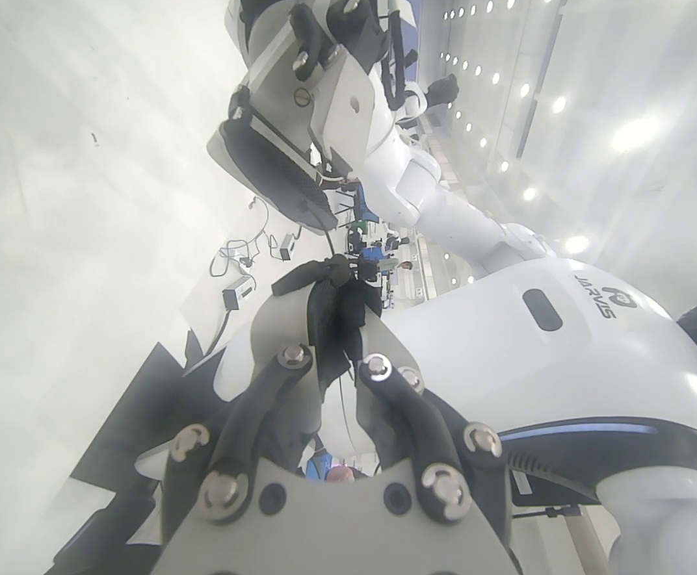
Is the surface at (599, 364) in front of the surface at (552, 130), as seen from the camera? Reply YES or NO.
YES.
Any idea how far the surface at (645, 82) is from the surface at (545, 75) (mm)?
~1666mm.
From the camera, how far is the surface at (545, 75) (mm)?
~4764mm.
